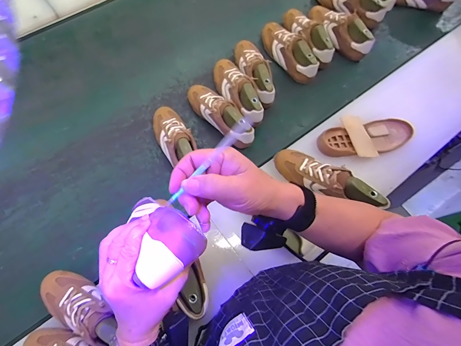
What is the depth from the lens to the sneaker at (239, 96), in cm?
82.0
